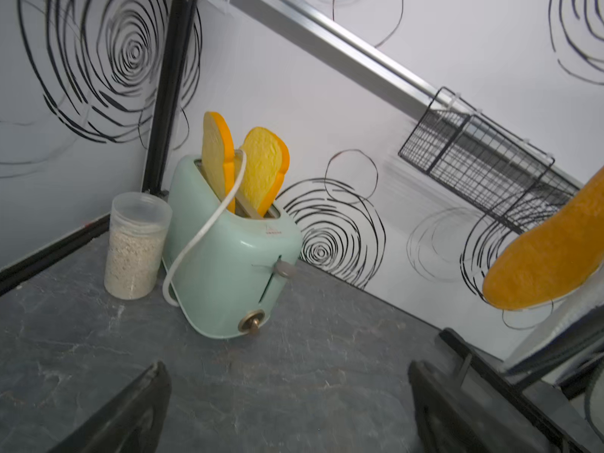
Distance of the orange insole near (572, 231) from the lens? 12 inches
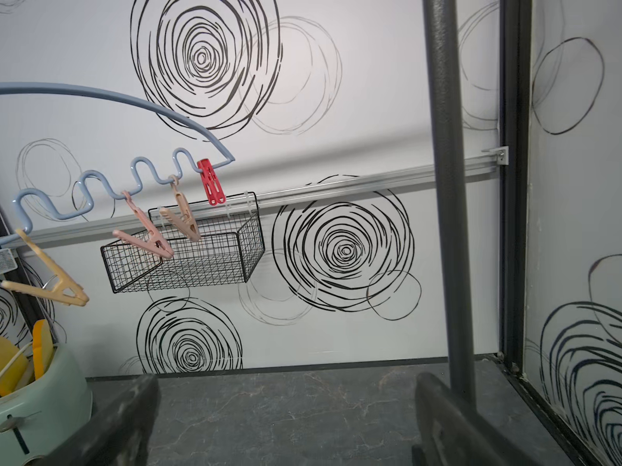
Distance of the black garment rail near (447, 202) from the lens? 7 inches
